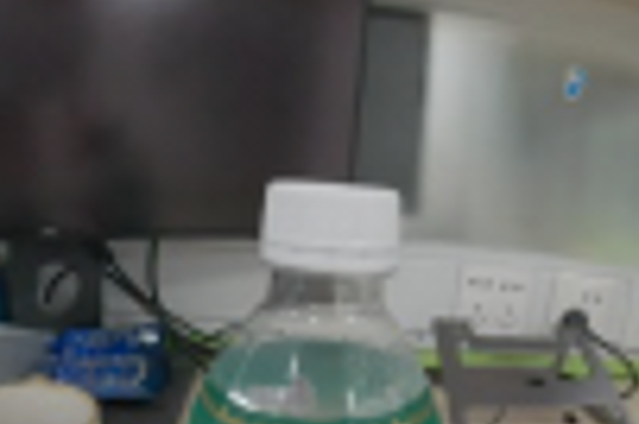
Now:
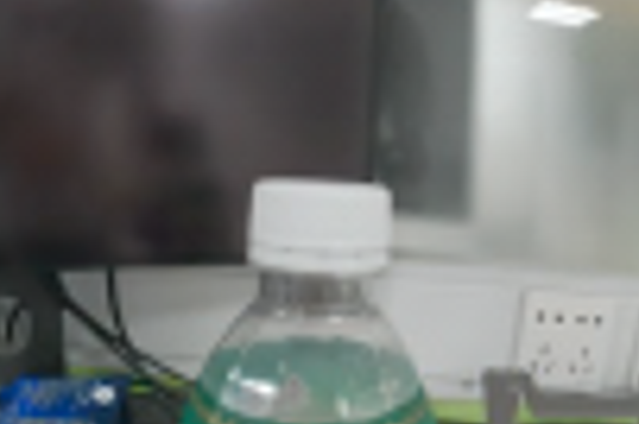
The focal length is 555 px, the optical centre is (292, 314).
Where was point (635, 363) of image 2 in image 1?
[549, 318]
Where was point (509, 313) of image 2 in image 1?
[449, 280]
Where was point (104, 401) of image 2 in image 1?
[150, 343]
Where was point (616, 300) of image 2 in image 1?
[534, 272]
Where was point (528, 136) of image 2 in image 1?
[466, 147]
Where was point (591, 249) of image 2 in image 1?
[514, 234]
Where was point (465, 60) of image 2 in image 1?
[419, 89]
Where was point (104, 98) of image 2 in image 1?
[163, 110]
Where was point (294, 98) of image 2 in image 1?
[300, 117]
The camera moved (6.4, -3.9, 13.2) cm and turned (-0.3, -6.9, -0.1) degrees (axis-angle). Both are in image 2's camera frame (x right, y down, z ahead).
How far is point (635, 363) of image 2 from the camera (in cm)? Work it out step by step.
Same point in image 1: (549, 318)
Lens distortion: too large to triangulate
Estimated depth ≈ 41.6 cm
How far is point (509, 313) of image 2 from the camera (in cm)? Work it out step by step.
Same point in image 1: (449, 280)
Lens distortion: too large to triangulate
Estimated depth ≈ 42.6 cm
